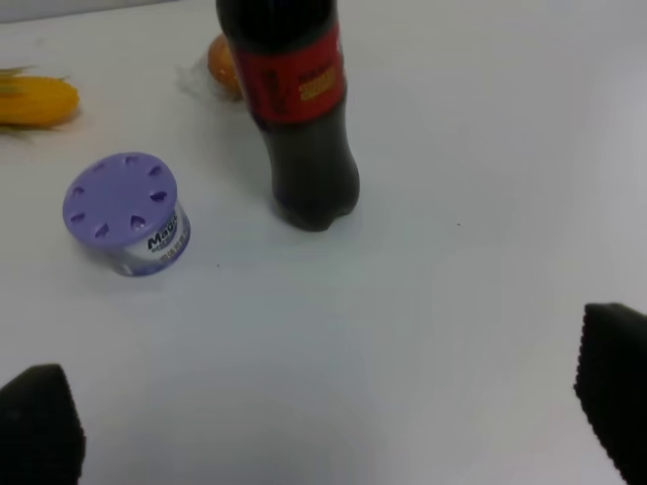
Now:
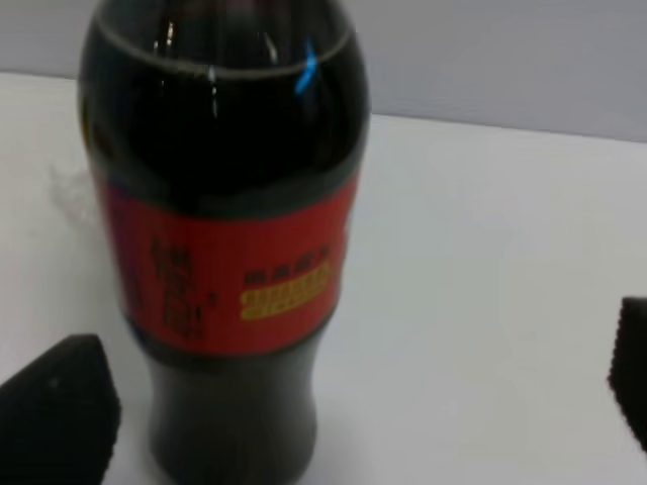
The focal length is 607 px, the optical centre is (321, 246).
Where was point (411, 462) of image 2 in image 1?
[458, 185]
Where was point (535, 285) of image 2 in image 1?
[555, 71]
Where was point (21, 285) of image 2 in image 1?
[224, 121]
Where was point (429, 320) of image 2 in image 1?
[474, 106]
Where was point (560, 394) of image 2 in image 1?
[560, 138]
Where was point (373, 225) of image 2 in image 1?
[437, 48]
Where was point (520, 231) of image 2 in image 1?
[549, 33]
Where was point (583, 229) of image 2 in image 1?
[601, 23]
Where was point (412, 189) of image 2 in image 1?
[467, 14]
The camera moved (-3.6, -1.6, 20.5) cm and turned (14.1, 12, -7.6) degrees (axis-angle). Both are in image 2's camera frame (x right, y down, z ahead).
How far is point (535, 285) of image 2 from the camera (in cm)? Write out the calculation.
Same point in image 1: (555, 71)
Lens distortion: small
Corrected for the turn = (555, 71) rotated by (-14.1, -12, 7.6) degrees = (422, 252)
Parallax in x = 422 − 535 = -113 px
Pixels from centre = 422 − 321 = 101 px
Depth = (focal length × move right − pixels from centre × move ahead) / parallax = (607 × (-3.6) − 101 × 20.5) / (-113) = (-2185.2 − 2070.5) / (-113) = -4255.7 / (-113) = 37.7 cm
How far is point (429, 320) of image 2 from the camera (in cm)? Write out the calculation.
Same point in image 1: (474, 106)
Lens distortion: small
Corrected for the turn = (474, 106) rotated by (-14.1, -12, 7.6) degrees = (348, 272)
Parallax in x = 348 − 429 = -81 px
Pixels from centre = 348 − 321 = 27 px
Depth = (focal length × move right − pixels from centre × move ahead) / parallax = (607 × (-3.6) − 27 × 20.5) / (-81) = (-2185.2 − 553.5) / (-81) = -2738.7 / (-81) = 33.8 cm
